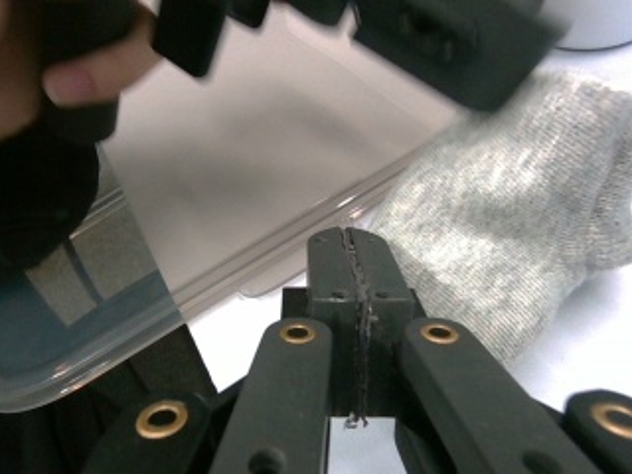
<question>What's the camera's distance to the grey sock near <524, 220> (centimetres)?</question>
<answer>about 9 centimetres</answer>
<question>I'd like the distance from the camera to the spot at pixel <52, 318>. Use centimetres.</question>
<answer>about 15 centimetres</answer>
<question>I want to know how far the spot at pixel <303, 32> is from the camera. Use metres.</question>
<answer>about 0.24 metres</answer>
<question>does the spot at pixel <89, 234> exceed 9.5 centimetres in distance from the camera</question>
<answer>yes</answer>
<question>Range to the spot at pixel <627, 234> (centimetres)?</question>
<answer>about 10 centimetres</answer>
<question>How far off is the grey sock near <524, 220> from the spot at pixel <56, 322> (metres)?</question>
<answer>about 0.15 metres</answer>
